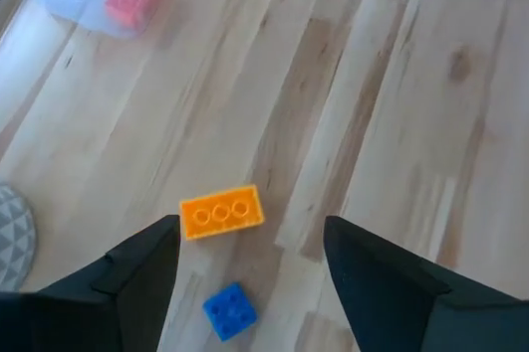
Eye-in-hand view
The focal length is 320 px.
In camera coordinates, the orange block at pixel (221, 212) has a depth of 26.2 cm.
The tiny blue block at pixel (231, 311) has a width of 3.4 cm.
